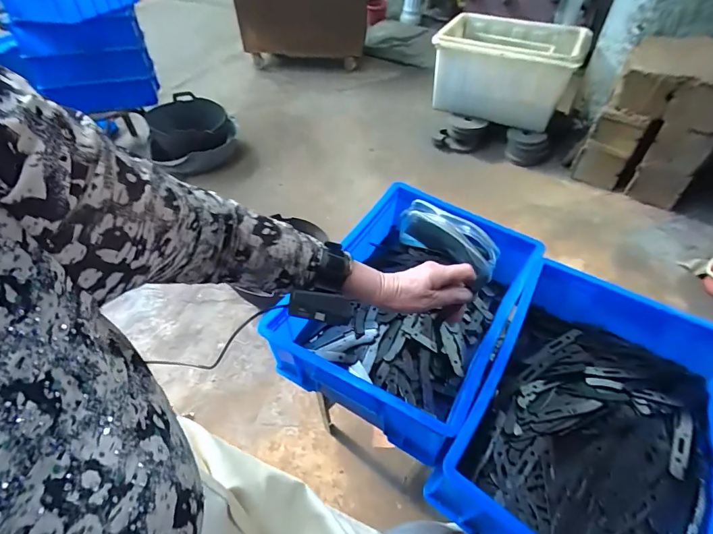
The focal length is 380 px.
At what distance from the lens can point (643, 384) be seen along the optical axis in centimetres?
55.6

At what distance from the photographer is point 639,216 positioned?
171.2 centimetres

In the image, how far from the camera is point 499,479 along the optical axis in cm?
49.0

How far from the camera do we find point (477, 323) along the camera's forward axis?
0.652 metres

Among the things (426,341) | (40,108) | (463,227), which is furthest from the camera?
(463,227)

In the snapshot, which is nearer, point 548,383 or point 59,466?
point 59,466

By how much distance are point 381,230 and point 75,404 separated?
25.67 inches

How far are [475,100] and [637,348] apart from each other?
200.6 cm

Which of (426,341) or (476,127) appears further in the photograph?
(476,127)

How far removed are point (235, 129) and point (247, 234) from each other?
6.340 feet

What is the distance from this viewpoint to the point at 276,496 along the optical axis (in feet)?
1.349

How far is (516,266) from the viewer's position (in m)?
0.700

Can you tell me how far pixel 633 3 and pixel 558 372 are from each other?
2.189 metres

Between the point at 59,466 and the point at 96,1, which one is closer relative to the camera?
the point at 59,466

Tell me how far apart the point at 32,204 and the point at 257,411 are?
118.0cm

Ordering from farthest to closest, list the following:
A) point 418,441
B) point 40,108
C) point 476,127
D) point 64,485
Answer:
point 476,127
point 418,441
point 40,108
point 64,485

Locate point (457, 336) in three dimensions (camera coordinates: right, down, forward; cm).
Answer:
(16.8, 11.6, 63.6)

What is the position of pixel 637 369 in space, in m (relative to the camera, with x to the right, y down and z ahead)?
(0.418, 0.153, 0.571)

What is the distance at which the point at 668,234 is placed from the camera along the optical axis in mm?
1653

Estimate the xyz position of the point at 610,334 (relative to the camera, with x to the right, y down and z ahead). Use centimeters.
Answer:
(41.3, 11.0, 62.3)

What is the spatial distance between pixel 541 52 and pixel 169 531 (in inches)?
92.35

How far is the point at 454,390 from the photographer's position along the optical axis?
0.586 m

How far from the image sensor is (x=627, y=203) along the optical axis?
1792 millimetres
